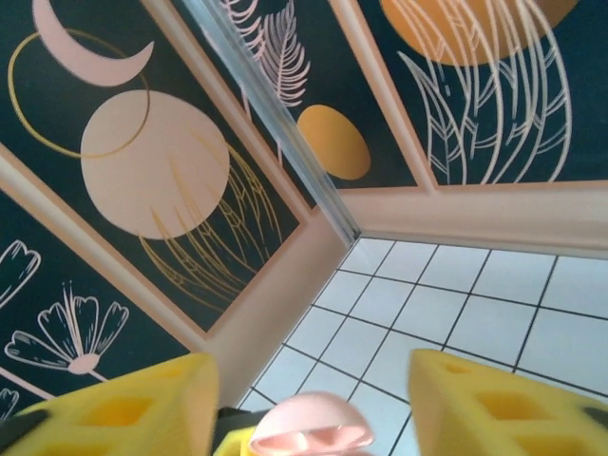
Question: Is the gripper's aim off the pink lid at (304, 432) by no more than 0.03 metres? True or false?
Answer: False

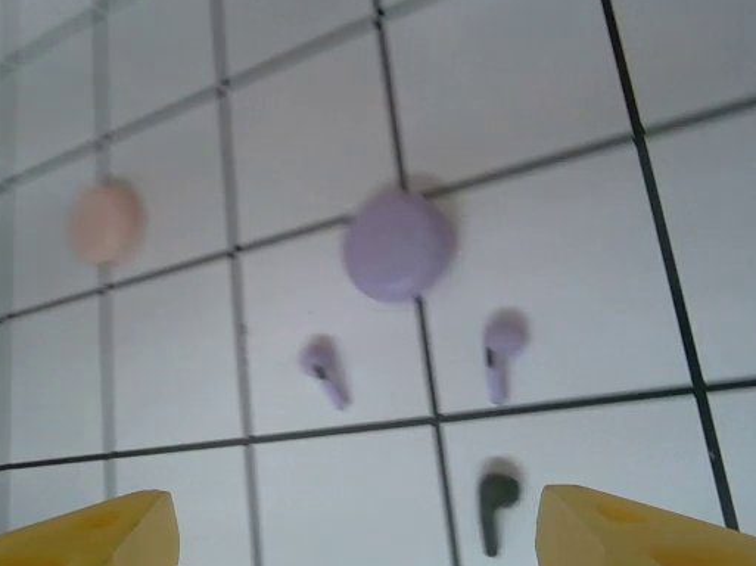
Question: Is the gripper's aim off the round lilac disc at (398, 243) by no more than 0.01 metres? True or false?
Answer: False

